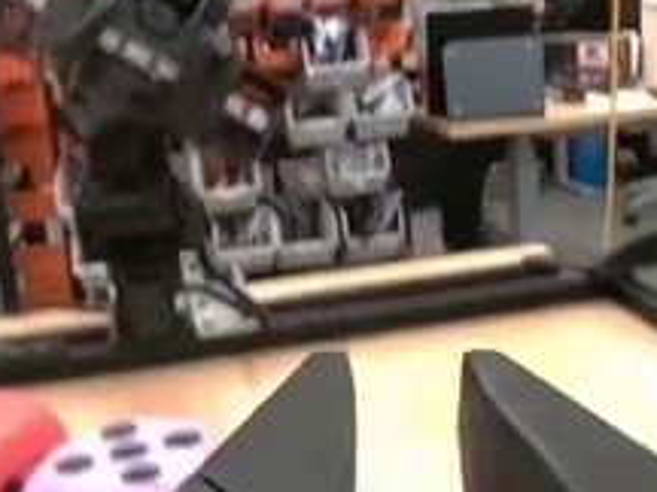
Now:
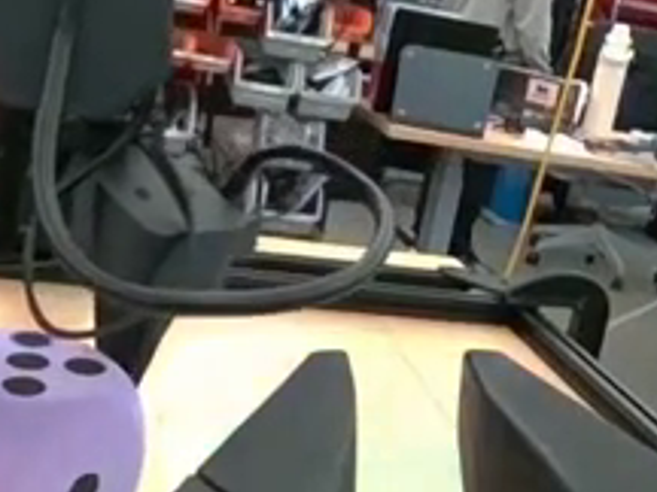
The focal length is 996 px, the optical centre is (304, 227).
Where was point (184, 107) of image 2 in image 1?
[247, 164]
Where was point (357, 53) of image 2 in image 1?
[400, 64]
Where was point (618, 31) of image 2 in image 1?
out of view
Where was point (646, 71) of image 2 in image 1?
out of view
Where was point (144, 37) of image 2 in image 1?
moved
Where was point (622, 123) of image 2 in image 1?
out of view
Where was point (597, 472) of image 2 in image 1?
on the gripper
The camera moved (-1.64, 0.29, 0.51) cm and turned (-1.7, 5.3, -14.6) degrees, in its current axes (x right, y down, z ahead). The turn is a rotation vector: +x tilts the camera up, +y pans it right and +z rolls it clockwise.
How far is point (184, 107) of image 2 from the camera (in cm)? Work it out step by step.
Same point in image 1: (247, 164)
Lens distortion: small
With the camera's turn undone = (247, 164) rotated by (1.7, -5.3, 14.6) degrees = (176, 110)
Parallax in x = 176 - 184 = -8 px, too small to triangulate
Depth by eye ≈ 239.5 cm
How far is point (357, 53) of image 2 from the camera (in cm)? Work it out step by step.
Same point in image 1: (400, 64)
Lens distortion: small
With the camera's turn undone = (400, 64) rotated by (1.7, -5.3, 14.6) degrees = (350, 53)
Parallax in x = 350 - 357 = -7 px, too small to triangulate
Depth by eye ≈ 246.5 cm
